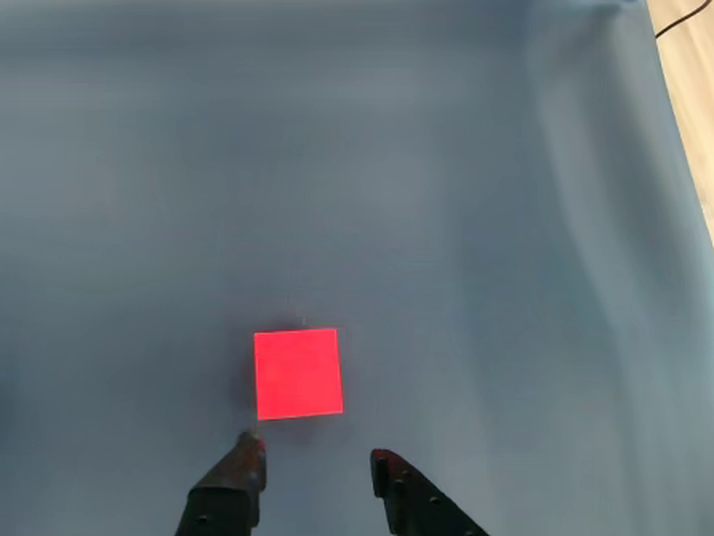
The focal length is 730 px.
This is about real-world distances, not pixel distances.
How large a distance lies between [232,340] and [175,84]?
0.093 metres

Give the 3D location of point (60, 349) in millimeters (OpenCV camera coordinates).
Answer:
(-91, 25, 211)

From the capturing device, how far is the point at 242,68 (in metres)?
0.250

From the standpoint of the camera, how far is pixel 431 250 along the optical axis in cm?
25.1

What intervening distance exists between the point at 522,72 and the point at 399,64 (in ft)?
0.166

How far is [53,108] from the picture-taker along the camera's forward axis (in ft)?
0.769

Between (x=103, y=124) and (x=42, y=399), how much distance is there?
3.80 inches

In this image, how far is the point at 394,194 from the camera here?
254 mm

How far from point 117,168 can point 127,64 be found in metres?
0.039

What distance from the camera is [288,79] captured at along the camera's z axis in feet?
0.835

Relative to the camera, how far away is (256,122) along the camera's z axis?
0.820ft

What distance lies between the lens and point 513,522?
223 mm

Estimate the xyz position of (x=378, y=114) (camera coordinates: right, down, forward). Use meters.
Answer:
(0.008, -0.056, 0.261)

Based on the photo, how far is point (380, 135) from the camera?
0.259 m

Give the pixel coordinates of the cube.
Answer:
(296, 376)
